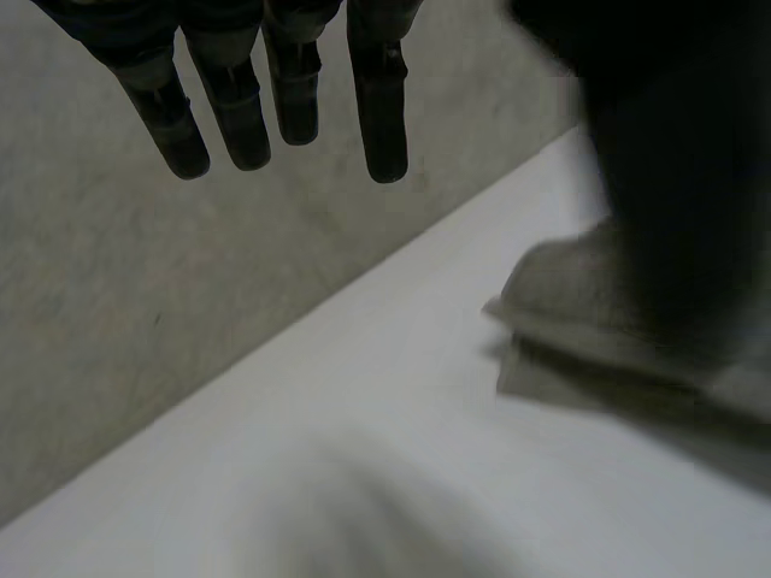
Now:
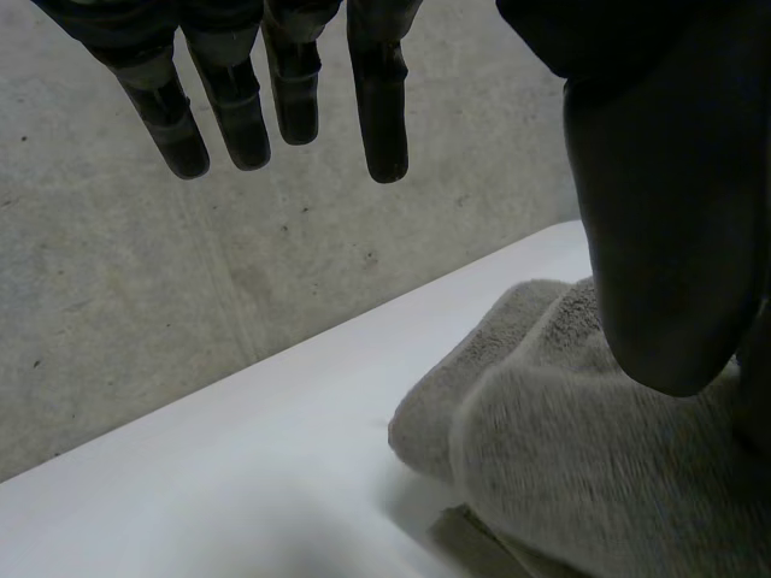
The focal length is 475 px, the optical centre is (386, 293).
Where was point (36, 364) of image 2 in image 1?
[156, 319]
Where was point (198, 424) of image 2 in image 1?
[307, 348]
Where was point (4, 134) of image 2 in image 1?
[83, 114]
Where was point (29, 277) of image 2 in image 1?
[133, 243]
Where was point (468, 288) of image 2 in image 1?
[520, 191]
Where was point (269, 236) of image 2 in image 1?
[327, 172]
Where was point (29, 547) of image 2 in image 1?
[207, 457]
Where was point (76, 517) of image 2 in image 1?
[234, 432]
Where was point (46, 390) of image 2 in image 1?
[169, 341]
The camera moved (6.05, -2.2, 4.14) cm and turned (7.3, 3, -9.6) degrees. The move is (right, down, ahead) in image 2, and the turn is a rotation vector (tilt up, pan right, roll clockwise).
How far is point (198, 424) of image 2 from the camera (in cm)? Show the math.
In image 1: (307, 348)
Lens distortion: small
With the camera's turn undone = (307, 348) rotated by (-7.3, -3, 9.6) degrees = (266, 395)
Shift in x = 266 - 198 = 68 px
Pixels from centre = 266 - 386 = -120 px
Depth = (focal length * move right - pixels from centre * move ahead) / shift = (475 * 6.05 - (-120) * 4.14) / 68 = (2873.75 - (-496.8)) / 68 = 3370.55 / 68 = 49.6 cm
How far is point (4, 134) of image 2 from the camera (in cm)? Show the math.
In image 1: (83, 114)
Lens distortion: small
With the camera's turn undone = (83, 114) rotated by (-7.3, -3, 9.6) degrees = (91, 127)
Shift in x = 91 - 4 = 87 px
Pixels from centre = 91 - 386 = -295 px
Depth = (focal length * move right - pixels from centre * move ahead) / shift = (475 * 6.05 - (-295) * 4.14) / 87 = (2873.75 - (-1221.3)) / 87 = 4095.05 / 87 = 47.1 cm
